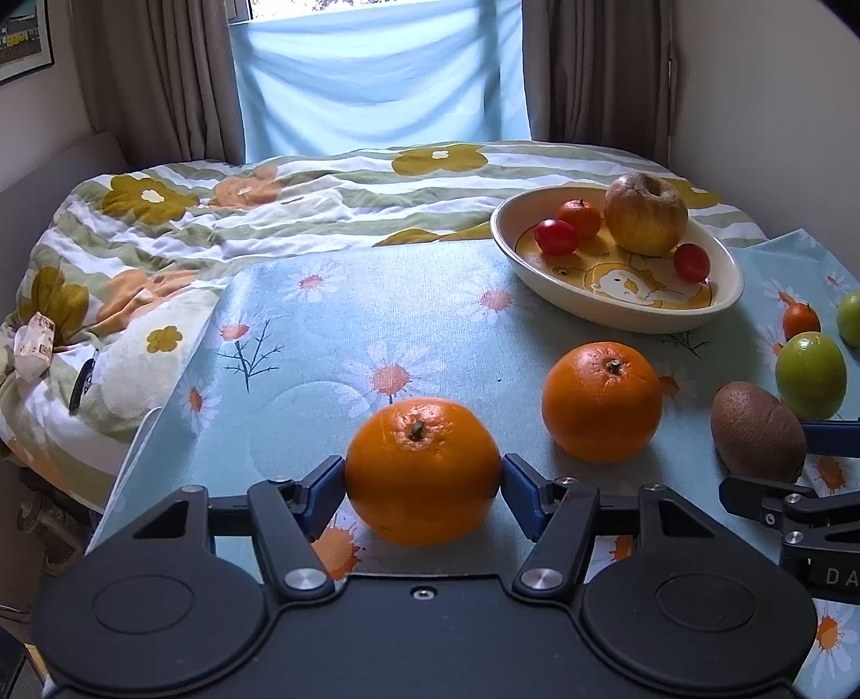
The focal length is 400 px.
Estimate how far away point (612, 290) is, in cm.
25.7
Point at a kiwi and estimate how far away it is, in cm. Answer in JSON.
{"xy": [759, 440], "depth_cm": 13.5}
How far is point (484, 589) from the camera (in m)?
0.06
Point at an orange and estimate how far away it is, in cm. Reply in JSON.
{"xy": [422, 464], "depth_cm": 12.5}
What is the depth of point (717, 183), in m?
0.93
